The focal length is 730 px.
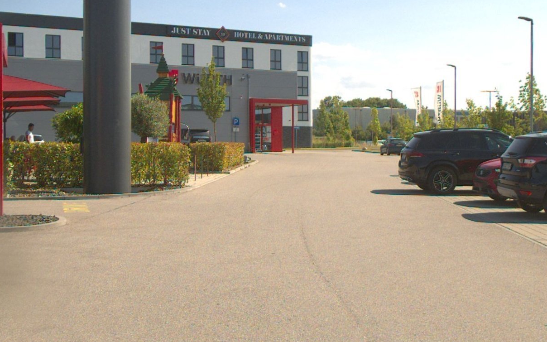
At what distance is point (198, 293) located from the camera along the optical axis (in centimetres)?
733

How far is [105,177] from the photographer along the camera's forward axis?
1834cm

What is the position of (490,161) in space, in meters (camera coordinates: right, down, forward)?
(5.32, -0.23, 18.06)

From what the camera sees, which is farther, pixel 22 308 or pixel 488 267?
pixel 488 267

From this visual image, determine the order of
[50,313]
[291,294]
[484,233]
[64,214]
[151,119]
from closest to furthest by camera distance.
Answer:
[50,313] < [291,294] < [484,233] < [64,214] < [151,119]

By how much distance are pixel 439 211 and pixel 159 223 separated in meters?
6.26

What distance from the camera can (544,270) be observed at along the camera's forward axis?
8.94 meters

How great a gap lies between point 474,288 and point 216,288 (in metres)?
2.69

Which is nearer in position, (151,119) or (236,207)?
(236,207)

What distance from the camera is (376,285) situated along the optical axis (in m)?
7.74

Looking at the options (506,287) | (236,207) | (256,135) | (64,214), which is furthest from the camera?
(256,135)

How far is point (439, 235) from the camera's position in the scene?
12.0 m

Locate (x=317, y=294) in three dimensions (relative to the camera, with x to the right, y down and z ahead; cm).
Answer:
(44, 117, 736)

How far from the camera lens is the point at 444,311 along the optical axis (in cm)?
666

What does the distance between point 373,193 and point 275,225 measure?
779cm

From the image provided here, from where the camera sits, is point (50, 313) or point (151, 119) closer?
point (50, 313)

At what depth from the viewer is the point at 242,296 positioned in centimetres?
728

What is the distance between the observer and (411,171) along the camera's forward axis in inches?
820

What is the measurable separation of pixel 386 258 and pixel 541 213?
7.19m

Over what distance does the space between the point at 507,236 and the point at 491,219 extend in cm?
249

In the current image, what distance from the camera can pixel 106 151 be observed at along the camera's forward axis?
1824 cm

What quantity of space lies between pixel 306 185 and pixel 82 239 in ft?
41.3

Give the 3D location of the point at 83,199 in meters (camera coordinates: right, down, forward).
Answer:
(-4.37, 0.64, 16.75)
